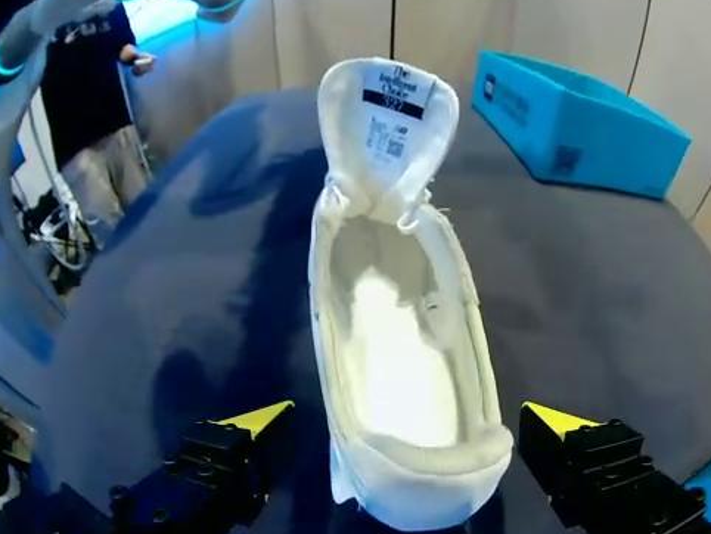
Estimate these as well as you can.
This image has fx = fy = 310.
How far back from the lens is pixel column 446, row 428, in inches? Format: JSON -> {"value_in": 6}
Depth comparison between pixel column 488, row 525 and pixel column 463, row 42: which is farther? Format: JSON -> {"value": "pixel column 463, row 42"}
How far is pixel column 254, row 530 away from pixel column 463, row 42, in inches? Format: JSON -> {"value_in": 74}
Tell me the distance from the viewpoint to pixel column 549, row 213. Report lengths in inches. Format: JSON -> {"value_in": 12}
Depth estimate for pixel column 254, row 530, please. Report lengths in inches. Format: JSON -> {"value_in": 5}
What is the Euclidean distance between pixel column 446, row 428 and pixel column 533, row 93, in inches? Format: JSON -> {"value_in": 17}
